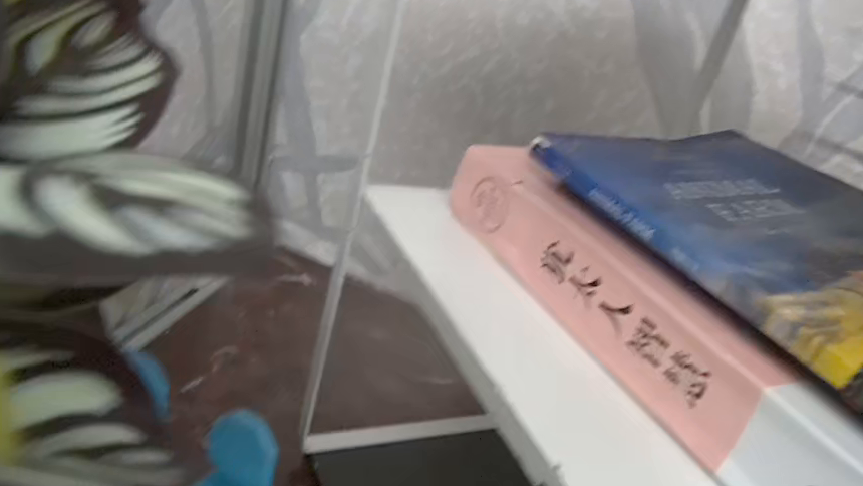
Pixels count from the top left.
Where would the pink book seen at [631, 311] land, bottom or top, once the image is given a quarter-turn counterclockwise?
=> top
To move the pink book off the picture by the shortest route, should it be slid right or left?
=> right
